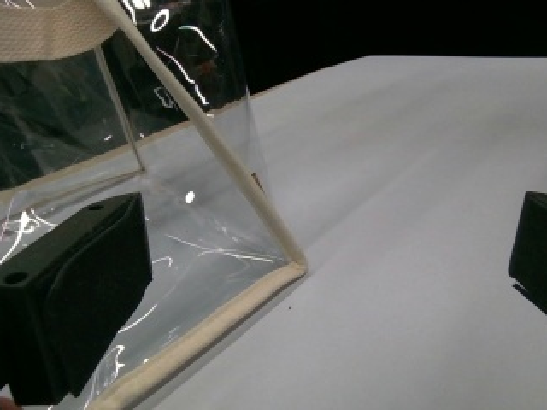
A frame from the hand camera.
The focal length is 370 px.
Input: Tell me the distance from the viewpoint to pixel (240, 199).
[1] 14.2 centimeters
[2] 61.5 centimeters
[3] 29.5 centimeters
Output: 3
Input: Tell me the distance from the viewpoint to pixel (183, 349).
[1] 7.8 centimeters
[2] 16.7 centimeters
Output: 2
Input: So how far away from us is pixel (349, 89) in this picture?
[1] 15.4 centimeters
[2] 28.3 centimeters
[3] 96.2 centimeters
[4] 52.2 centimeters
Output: 4
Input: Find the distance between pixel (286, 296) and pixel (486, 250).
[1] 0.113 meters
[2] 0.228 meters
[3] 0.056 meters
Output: 1
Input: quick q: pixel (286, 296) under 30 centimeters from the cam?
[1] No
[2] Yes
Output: 2
